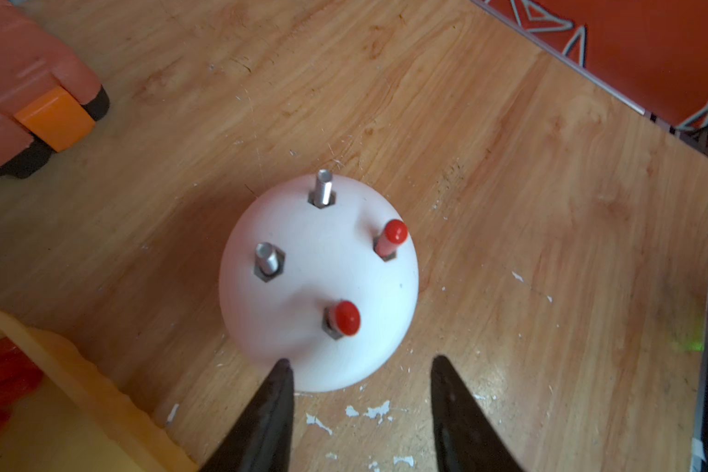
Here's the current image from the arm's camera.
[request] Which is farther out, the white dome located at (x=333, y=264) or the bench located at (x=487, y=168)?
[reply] bench
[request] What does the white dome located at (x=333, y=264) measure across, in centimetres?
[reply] 10.0
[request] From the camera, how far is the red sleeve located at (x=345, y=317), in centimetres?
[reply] 11.7
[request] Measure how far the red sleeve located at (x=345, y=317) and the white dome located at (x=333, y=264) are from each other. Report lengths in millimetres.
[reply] 32
